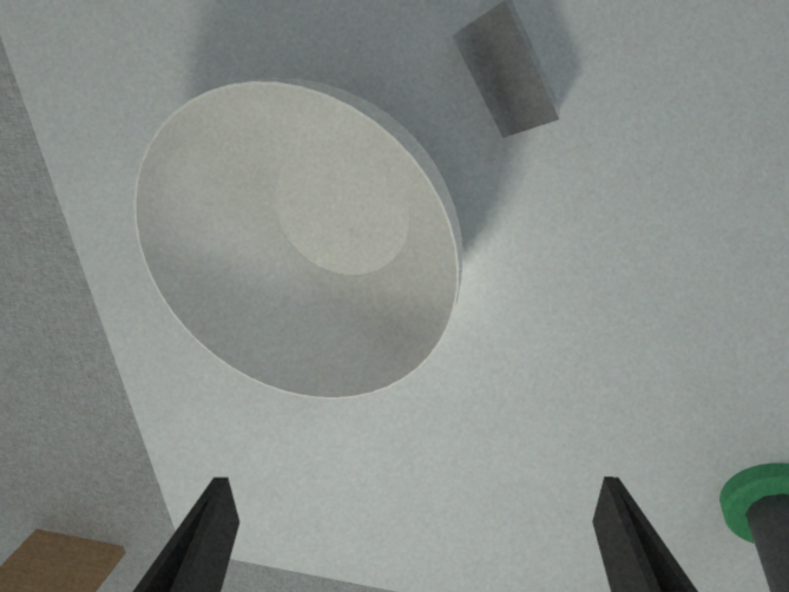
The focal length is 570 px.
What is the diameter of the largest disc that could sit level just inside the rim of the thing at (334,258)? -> 23 centimetres.
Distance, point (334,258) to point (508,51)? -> 22 centimetres.
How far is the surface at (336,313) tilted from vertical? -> 44°.
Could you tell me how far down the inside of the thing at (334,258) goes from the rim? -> 10 centimetres.
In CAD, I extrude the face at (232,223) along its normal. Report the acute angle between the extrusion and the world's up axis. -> 46°.
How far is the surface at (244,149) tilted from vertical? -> 44°.
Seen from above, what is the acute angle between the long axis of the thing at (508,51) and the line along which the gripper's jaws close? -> 59°.
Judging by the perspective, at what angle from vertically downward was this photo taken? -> 32°.
